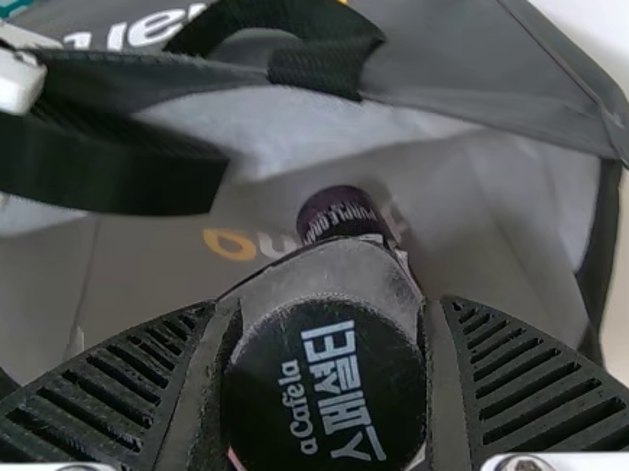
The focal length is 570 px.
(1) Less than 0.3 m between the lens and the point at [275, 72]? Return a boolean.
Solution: true
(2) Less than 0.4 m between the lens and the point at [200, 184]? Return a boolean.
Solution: true
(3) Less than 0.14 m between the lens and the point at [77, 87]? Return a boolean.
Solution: false
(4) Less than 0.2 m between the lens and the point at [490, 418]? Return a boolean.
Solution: true
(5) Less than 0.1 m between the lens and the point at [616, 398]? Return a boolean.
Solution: true
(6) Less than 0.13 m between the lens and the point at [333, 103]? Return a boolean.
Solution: false
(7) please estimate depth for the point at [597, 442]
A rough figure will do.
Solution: around 0.07 m
